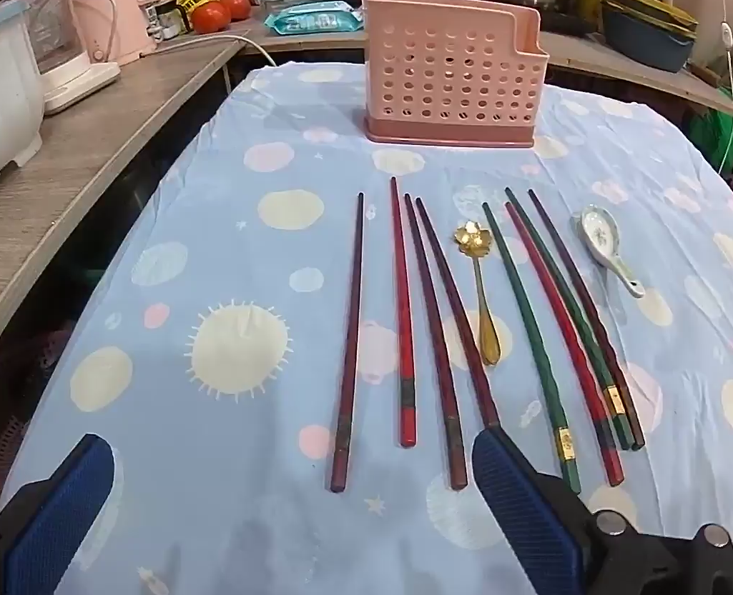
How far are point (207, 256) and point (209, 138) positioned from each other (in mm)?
194

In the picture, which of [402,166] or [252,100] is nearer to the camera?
[402,166]

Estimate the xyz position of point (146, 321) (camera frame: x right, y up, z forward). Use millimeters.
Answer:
(-145, -16, 265)

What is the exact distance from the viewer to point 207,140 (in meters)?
0.427

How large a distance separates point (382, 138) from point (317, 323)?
237mm

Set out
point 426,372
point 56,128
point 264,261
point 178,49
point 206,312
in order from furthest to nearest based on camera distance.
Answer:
1. point 178,49
2. point 56,128
3. point 264,261
4. point 206,312
5. point 426,372

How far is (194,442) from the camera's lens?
0.212m

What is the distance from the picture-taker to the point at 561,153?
0.428 meters

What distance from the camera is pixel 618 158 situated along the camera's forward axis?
0.435 m

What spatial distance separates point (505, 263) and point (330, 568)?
0.753 feet

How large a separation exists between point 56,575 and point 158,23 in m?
0.960

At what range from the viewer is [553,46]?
26.90 inches

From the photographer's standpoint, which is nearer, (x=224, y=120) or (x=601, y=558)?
(x=601, y=558)

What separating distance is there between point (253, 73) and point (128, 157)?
0.328 m

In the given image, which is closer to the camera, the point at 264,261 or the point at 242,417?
the point at 242,417

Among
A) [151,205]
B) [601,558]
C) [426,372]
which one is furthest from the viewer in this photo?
[151,205]

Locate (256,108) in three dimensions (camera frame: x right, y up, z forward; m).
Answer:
(-0.124, 0.225, 0.476)

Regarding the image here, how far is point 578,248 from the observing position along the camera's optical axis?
1.061 feet

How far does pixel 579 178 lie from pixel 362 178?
221 millimetres

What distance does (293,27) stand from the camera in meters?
0.678

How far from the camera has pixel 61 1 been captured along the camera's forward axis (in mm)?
404

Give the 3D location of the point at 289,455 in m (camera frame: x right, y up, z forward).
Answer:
(-0.037, -0.081, 0.211)

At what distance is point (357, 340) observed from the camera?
0.261m
